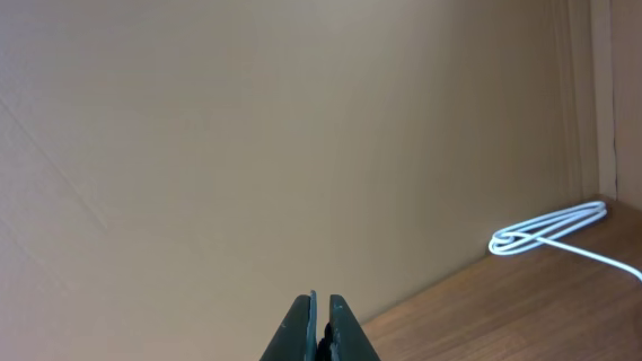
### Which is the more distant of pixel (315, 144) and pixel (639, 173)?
Pixel (639, 173).

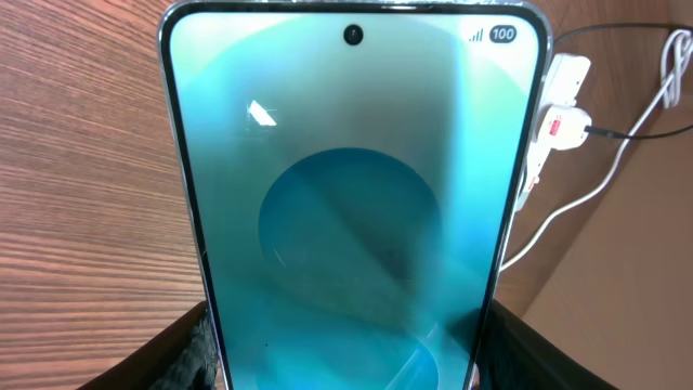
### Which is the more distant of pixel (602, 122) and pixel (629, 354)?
Pixel (629, 354).

